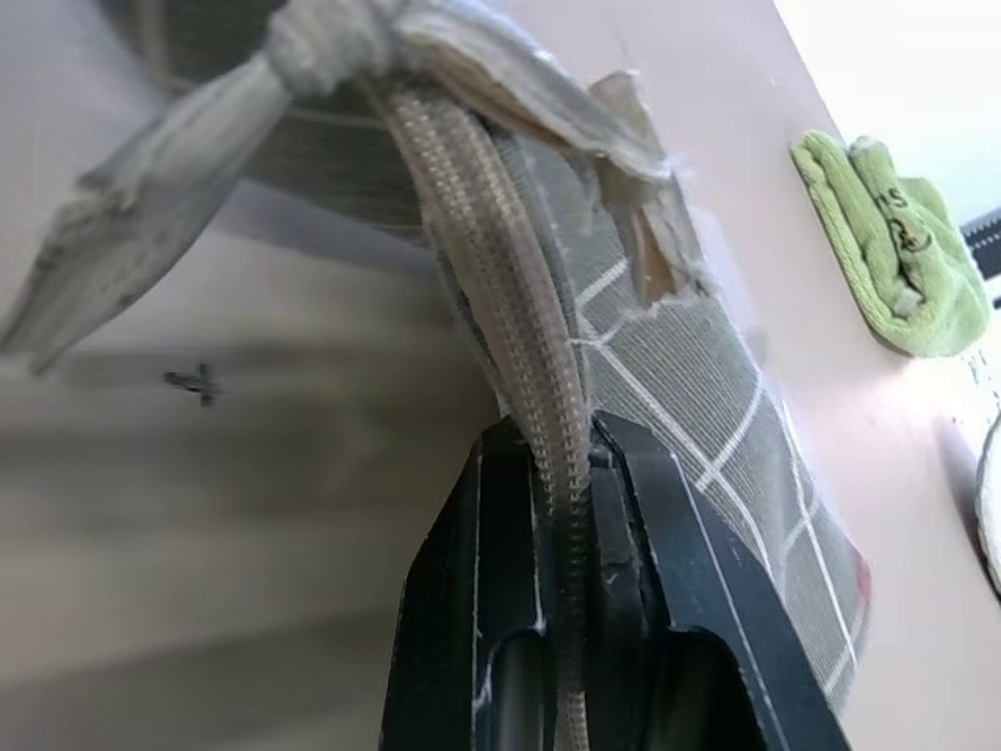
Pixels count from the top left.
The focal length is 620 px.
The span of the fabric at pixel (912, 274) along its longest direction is 14 cm.
